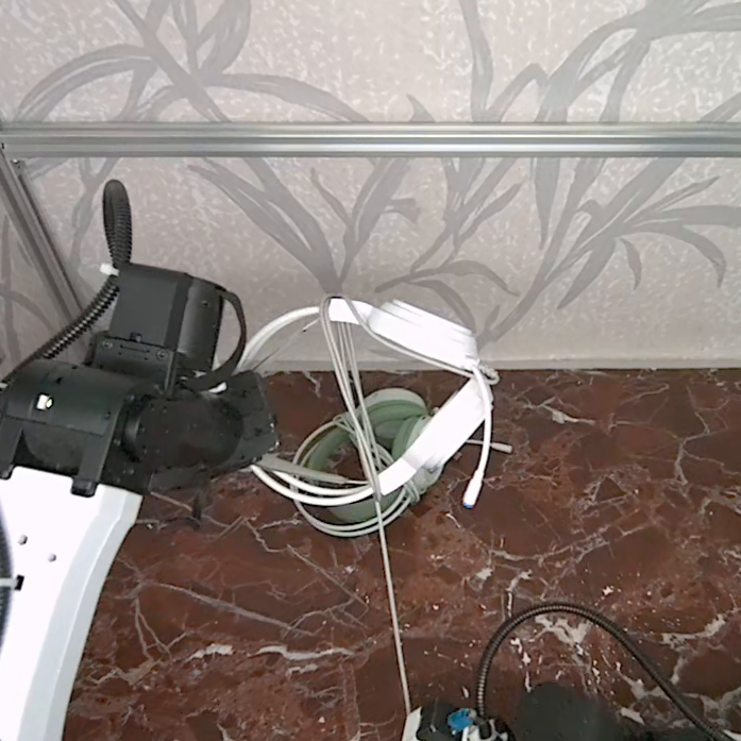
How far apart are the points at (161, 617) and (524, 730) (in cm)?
54.9
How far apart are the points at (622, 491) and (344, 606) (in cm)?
41.1
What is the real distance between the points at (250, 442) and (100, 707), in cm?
49.1
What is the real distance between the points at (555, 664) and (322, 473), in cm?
42.9
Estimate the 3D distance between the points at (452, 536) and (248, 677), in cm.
31.0
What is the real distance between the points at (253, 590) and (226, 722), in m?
0.169
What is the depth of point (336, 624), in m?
0.961
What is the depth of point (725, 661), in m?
0.931
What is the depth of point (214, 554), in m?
1.020
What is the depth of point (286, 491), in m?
0.668
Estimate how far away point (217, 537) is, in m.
1.040
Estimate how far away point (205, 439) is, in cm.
53.9
